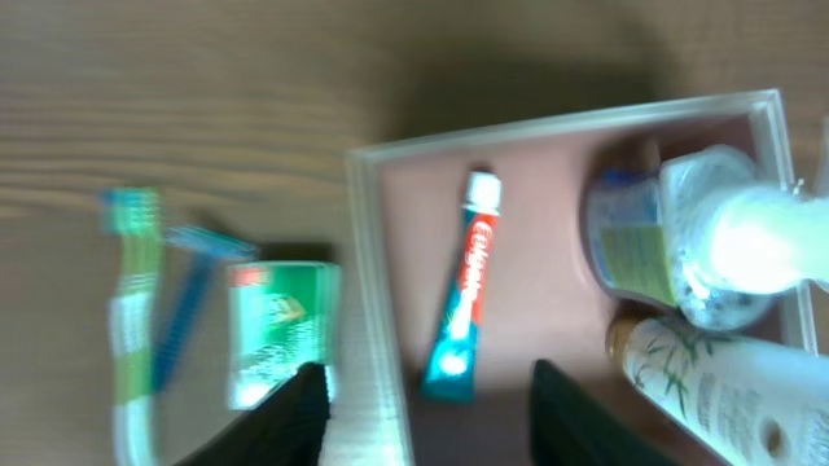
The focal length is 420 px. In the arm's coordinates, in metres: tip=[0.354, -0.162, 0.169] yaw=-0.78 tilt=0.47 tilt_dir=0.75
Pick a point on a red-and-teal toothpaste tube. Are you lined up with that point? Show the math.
Red-and-teal toothpaste tube: at (447, 386)
Spot straight below the gripper: (409, 289)
Error right in the picture ≈ 0.026 m
Error up in the picture ≈ -0.063 m
Picture right, in the arm's axes = (cos(yaw), sin(yaw)) = (cos(-0.78), sin(-0.78)) = (0.711, -0.703)
Picture up, in the arm's axes = (-sin(yaw), cos(yaw)) = (0.703, 0.711)
Move = error right * picture right + error up * picture up = 0.026 * (0.711, -0.703) + (-0.063) * (0.703, 0.711) = (-0.026, -0.063) m
Target = tip + move = (0.354, -0.162) + (-0.026, -0.063) = (0.328, -0.225) m
Length of the move = sqrt((-0.026)^2 + (-0.063)^2) = 0.068 m
Lined up (within 0.02 m)? 0.068 >= 0.02, so no
